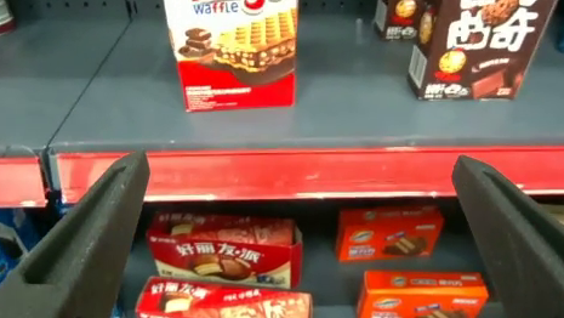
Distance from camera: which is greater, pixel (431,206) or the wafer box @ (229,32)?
pixel (431,206)
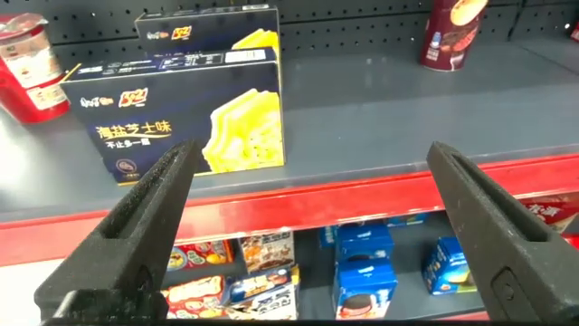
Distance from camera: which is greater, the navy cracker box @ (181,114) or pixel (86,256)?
the navy cracker box @ (181,114)
